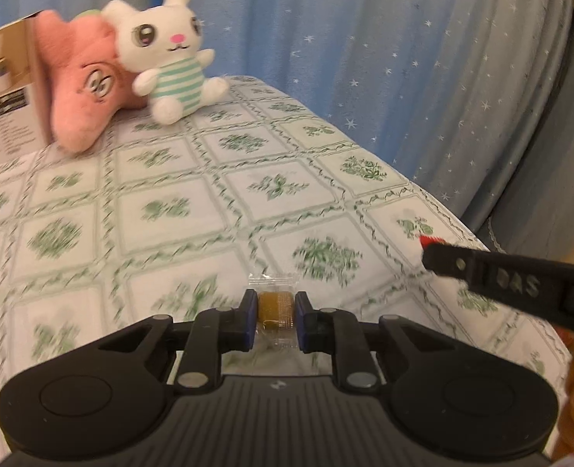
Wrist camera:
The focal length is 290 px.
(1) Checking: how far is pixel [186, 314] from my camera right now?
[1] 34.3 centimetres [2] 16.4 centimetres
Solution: [2]
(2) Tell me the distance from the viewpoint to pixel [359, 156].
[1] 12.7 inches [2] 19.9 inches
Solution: [1]
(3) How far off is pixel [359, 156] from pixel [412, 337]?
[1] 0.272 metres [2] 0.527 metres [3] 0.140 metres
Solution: [1]
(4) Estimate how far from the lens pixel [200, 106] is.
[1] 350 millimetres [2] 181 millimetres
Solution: [1]
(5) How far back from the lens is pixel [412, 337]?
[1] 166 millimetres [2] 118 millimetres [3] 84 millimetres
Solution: [3]
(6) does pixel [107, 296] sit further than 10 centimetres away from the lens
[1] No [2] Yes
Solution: [2]
